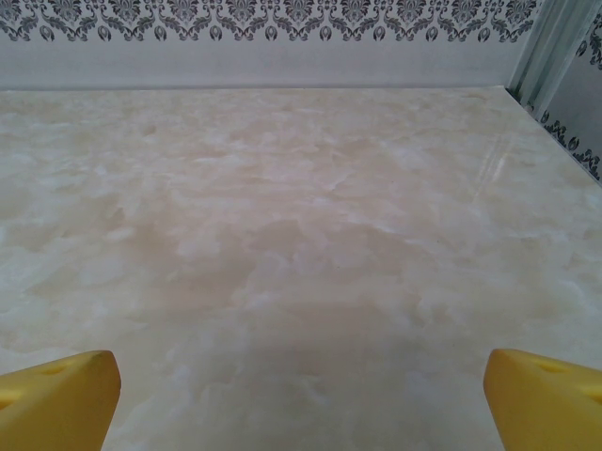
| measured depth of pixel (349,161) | 30.6 cm |
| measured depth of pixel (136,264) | 22.6 cm |
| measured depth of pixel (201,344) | 19.0 cm |
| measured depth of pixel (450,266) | 22.9 cm |
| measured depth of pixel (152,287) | 21.4 cm |
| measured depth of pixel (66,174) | 28.8 cm |
